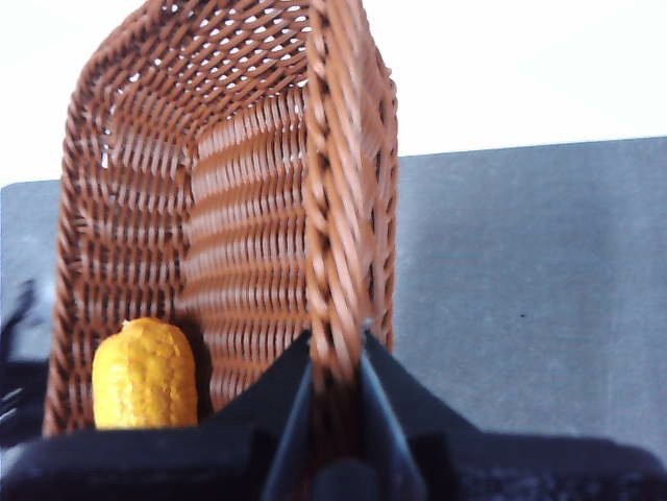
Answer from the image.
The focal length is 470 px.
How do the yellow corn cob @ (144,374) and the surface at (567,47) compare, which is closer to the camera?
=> It looks like the yellow corn cob @ (144,374) is nearer.
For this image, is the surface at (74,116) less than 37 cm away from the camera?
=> Yes.
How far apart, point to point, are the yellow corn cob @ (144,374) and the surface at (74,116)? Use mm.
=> That's roughly 135 mm.
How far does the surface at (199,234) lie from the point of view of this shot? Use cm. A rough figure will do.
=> Looks like 25 cm.
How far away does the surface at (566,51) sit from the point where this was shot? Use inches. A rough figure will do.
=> Around 23 in.
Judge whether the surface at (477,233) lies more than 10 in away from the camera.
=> Yes.
